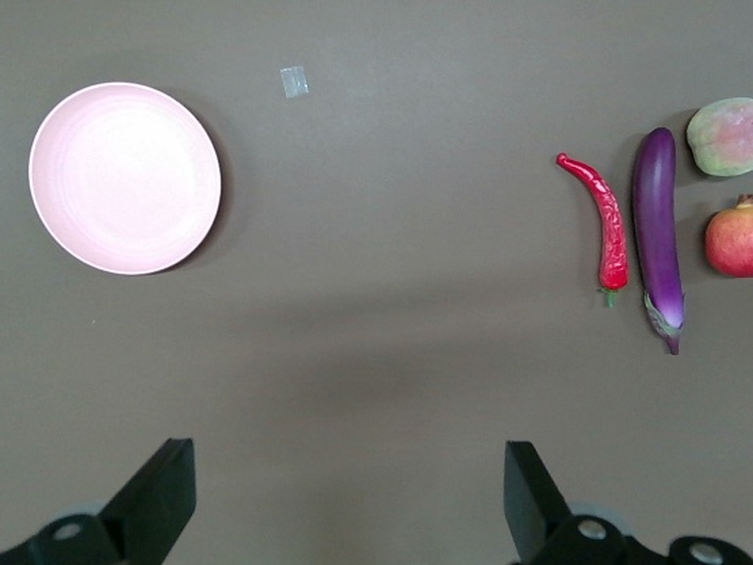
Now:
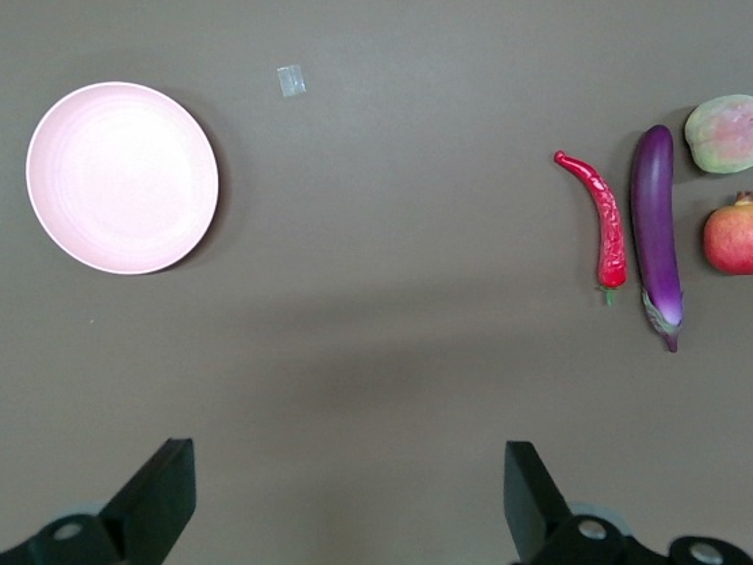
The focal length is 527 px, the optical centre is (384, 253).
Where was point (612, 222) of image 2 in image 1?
[614, 225]
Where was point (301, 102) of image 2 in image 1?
[303, 103]
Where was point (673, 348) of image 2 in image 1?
[675, 351]
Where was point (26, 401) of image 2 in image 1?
[27, 401]
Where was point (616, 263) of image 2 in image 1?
[618, 265]
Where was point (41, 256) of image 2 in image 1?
[43, 256]
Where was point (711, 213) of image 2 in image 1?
[713, 216]
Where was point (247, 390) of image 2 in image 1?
[248, 391]
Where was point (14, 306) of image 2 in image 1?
[15, 306]
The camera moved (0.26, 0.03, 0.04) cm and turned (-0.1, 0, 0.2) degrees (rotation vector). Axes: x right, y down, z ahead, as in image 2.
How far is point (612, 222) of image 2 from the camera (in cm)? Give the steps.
Match in image 1: (614, 225)
Lens distortion: small
Corrected for the turn = (614, 225) rotated by (0.1, 0, -0.2) degrees = (614, 223)
Shift in x = 614 − 612 = 2 px, too small to triangulate
Estimated depth ≈ 55.8 cm
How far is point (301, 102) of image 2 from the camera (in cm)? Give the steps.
Match in image 1: (303, 103)
Lens distortion: small
Corrected for the turn = (303, 103) rotated by (0.1, 0, -0.2) degrees = (302, 102)
Shift in x = 302 − 301 = 1 px, too small to triangulate
Estimated depth ≈ 55.6 cm
